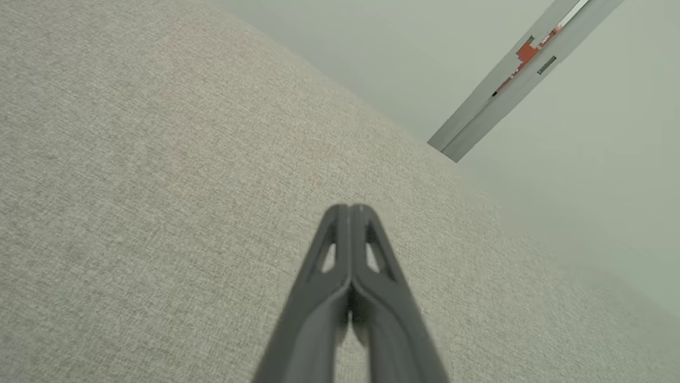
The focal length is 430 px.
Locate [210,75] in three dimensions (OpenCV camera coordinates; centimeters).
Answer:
(-9.6, -8.6, 31.3)

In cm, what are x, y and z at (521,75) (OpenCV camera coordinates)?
(30.7, -19.6, 71.7)

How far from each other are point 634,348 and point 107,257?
1.512 feet

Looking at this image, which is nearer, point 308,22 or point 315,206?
point 315,206

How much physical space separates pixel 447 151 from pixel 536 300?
19.36 inches

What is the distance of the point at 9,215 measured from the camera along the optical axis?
16.9 cm

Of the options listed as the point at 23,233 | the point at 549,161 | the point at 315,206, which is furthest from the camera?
the point at 549,161

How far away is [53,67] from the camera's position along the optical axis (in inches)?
9.26

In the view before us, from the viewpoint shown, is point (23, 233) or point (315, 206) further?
point (315, 206)

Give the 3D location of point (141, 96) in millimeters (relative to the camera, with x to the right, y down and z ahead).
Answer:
(-121, -58, 256)

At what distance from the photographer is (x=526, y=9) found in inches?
25.98

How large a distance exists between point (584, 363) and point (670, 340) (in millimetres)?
259

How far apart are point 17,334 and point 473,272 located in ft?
0.919

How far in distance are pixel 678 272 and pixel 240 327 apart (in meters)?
1.045

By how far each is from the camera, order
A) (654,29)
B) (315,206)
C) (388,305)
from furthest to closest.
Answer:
(654,29)
(315,206)
(388,305)

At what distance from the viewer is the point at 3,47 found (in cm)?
22.7

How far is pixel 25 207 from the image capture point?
0.174m

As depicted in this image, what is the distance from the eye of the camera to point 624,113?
725 mm

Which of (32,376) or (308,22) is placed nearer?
(32,376)

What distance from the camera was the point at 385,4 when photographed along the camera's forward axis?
68.5cm

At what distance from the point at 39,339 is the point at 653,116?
2.897 ft

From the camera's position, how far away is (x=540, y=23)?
66.7 cm

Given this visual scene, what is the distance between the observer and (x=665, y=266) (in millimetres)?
884
